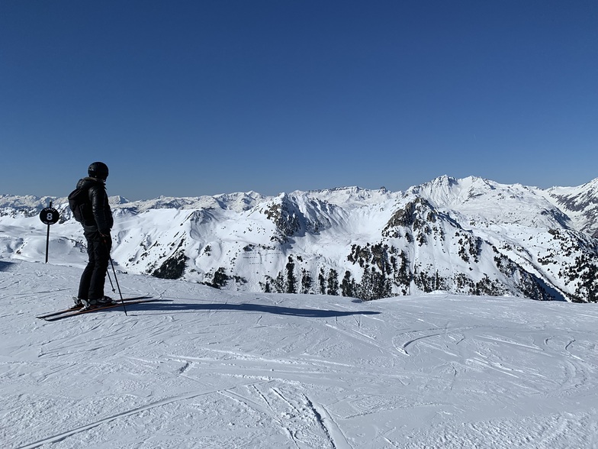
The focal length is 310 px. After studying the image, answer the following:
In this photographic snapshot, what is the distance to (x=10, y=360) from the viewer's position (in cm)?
558

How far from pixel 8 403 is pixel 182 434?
2.50 metres

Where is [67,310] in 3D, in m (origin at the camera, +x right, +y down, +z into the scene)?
(-6.20, 2.30, 8.40)

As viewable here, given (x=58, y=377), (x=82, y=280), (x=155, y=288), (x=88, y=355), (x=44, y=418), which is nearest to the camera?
(x=44, y=418)

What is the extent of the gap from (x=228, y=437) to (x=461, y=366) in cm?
532

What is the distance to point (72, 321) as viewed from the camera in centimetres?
780

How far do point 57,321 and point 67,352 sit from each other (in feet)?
7.47

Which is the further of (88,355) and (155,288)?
(155,288)

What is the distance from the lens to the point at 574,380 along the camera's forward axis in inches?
251

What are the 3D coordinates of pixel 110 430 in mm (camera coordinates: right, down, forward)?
(-2233, 2431, 3711)

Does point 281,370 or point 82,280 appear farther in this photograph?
point 82,280

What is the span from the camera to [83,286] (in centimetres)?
872

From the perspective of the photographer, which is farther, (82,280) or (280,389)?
(82,280)

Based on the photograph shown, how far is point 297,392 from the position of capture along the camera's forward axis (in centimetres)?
505

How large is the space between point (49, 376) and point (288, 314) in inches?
260

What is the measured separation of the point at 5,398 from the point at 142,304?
577 centimetres

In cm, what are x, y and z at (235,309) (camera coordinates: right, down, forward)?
(-212, 283, 1042)

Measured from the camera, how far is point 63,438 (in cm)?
350

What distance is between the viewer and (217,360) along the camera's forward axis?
6176mm

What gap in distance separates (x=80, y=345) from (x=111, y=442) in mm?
3810

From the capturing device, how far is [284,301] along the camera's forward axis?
44.9 ft

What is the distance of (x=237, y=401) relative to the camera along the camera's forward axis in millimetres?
4656

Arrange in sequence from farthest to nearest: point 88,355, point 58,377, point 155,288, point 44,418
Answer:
point 155,288 → point 88,355 → point 58,377 → point 44,418
